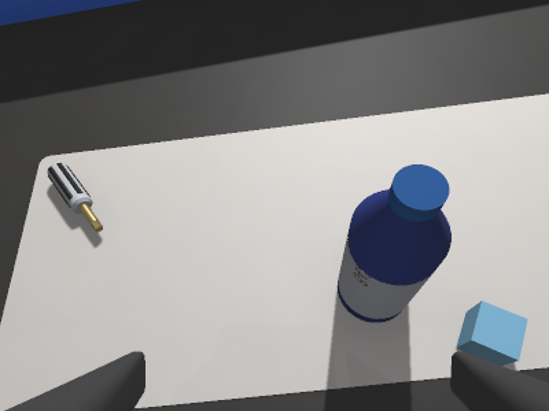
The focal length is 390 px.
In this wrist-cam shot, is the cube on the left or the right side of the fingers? right
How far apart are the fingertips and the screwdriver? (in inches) 15.4 in
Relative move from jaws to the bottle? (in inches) 2.7 in right, 0.6 in up, 5.1 in forward
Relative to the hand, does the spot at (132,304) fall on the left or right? left
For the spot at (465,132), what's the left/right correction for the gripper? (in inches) 8.7 in right
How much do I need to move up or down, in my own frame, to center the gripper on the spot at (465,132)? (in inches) 4.5 in up
